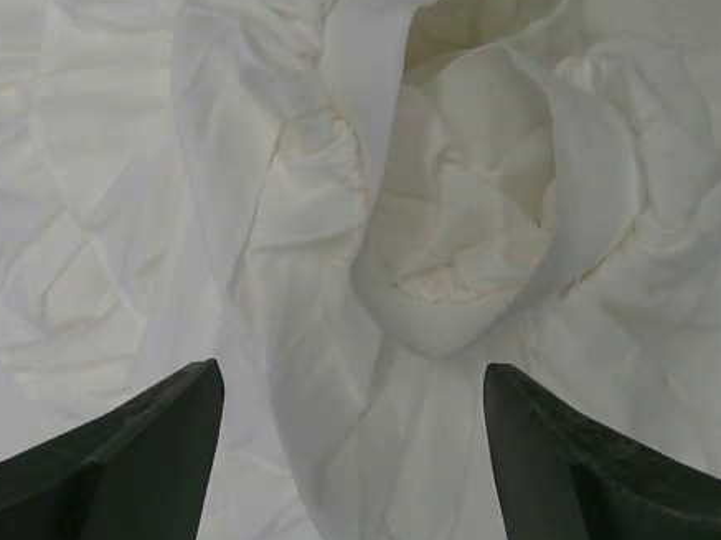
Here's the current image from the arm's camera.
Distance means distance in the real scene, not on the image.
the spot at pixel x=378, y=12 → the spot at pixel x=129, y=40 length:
14.5 cm.
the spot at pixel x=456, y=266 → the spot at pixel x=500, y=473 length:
7.5 cm.
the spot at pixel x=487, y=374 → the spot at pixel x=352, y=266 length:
5.4 cm.
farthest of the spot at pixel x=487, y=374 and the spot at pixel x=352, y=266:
The spot at pixel x=352, y=266.
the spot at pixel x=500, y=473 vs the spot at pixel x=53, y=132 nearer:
The spot at pixel x=500, y=473.
